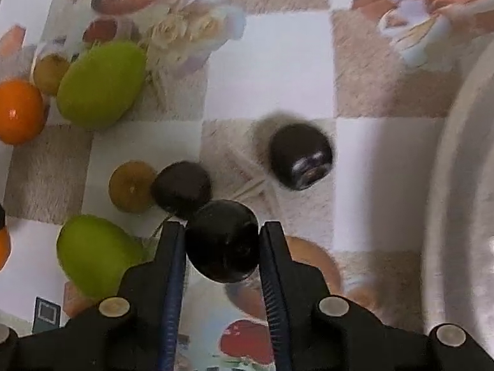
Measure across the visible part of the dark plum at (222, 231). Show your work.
Real size ≈ 2.6 cm
Edge pixels: (222, 200), (222, 283)
Apparent size = 283 − 200 = 83 px
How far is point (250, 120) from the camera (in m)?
0.193
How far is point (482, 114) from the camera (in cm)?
13.7
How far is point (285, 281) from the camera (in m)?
0.085
